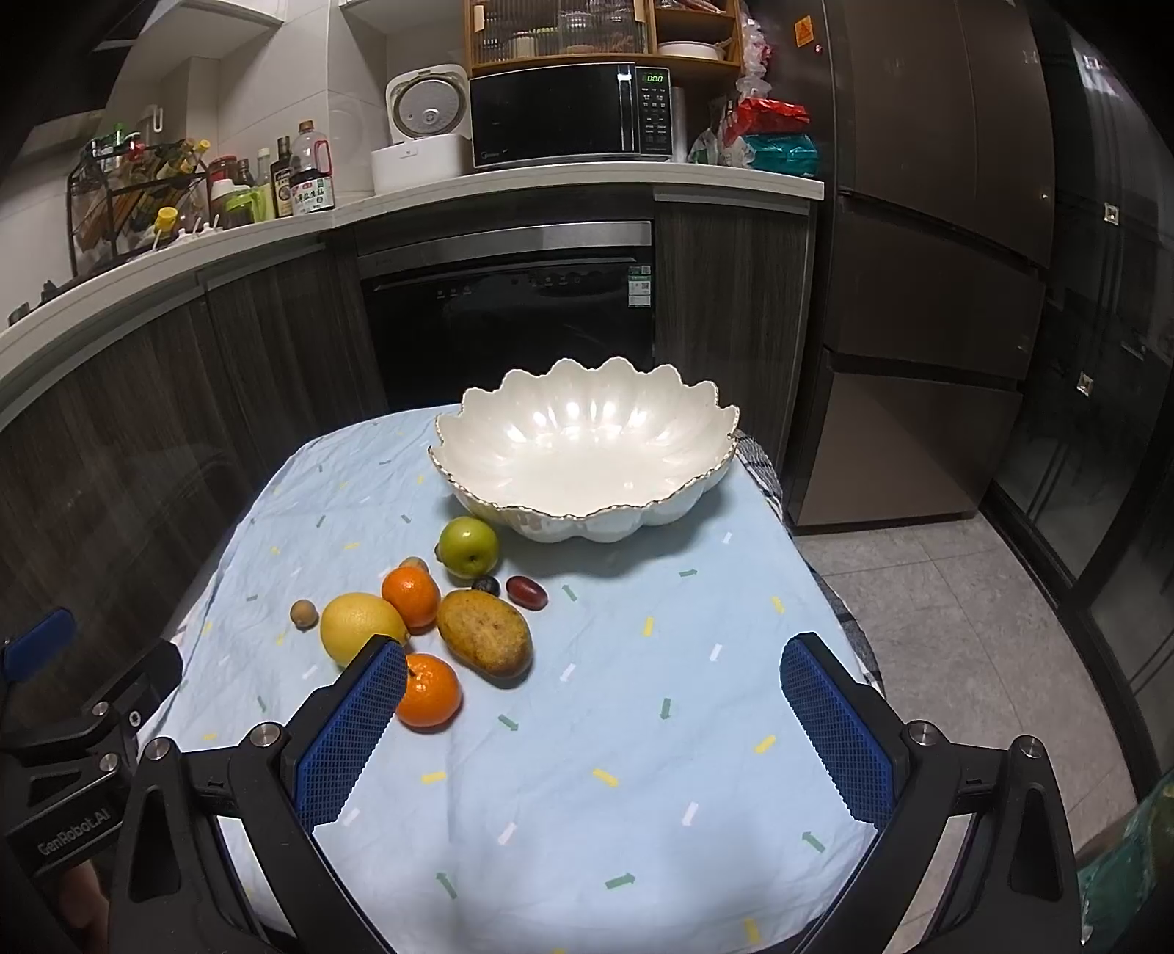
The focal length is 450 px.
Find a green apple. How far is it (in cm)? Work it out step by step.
Position in the image: (468, 545)
Edges: (447, 524), (490, 574)
Apparent size = sqrt((490 - 447)**2 + (574 - 524)**2) = 66 px
Actual size ~ 5.1 cm
Distance from the camera = focal length * actual size / apparent size = 450 * 5.1 / 66 = 34.8 cm
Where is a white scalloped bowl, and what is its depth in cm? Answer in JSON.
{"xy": [588, 456], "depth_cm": 47.1}
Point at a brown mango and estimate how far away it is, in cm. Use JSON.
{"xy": [485, 633], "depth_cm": 26.9}
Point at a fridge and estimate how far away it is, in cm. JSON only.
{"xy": [932, 243], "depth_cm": 61.0}
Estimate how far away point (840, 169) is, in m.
0.574
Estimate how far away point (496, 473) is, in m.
0.444
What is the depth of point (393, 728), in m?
0.240
